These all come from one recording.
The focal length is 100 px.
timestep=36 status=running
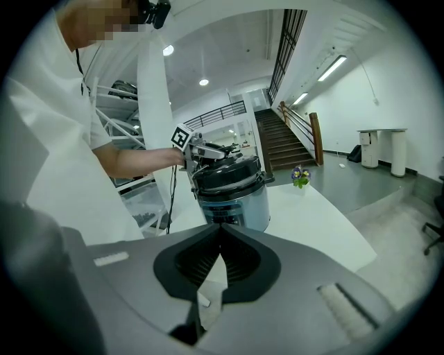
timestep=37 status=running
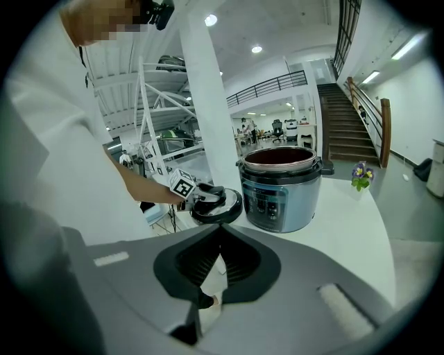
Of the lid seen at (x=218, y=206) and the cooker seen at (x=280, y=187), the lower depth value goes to the cooker.
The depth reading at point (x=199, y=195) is 38 centimeters.
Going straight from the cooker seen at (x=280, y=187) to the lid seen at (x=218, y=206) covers 27 centimeters.
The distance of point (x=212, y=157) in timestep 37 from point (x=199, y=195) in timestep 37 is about 70 centimeters.
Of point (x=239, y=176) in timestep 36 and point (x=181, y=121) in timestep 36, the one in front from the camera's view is point (x=239, y=176) in timestep 36.
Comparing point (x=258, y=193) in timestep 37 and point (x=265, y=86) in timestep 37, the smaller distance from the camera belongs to point (x=258, y=193) in timestep 37.
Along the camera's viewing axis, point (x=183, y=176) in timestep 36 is 104 centimeters out.
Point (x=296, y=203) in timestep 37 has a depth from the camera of 20 centimeters.
